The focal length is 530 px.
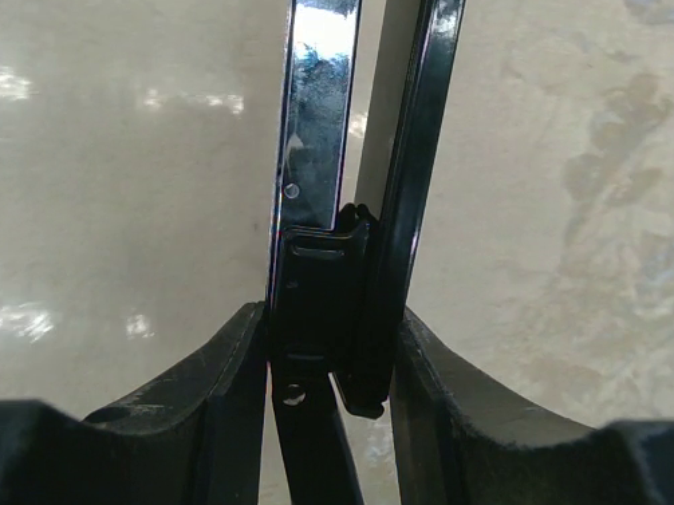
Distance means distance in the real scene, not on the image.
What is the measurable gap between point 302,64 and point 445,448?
0.079 metres

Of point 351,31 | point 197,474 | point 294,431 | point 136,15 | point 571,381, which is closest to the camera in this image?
point 197,474

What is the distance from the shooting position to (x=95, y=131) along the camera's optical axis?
16.3 cm

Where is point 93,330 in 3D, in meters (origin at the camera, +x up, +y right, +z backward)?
(-0.026, -0.081, -0.174)

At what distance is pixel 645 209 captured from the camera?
0.223m

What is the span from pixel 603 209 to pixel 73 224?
0.201 meters

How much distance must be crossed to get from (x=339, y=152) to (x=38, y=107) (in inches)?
4.02

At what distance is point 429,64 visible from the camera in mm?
107

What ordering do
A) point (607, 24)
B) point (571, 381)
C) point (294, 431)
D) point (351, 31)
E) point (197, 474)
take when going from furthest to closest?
1. point (571, 381)
2. point (607, 24)
3. point (294, 431)
4. point (351, 31)
5. point (197, 474)

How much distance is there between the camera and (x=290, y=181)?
11.7 cm

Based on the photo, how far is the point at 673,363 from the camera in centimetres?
24.5

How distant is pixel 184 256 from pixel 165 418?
113 millimetres

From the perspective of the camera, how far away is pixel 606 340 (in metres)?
0.231

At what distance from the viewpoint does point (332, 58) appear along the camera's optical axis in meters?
0.110

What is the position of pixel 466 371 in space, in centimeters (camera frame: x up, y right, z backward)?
(-2.1, 2.3, -9.5)

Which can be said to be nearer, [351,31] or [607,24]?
[351,31]

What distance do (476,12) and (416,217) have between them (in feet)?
0.355

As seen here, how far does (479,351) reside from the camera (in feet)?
0.705

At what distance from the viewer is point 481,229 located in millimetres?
204

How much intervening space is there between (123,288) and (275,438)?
0.080 m

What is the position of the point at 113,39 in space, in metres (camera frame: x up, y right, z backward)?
(0.065, -0.068, -0.159)

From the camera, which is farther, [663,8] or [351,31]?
[663,8]

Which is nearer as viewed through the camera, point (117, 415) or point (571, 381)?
point (117, 415)
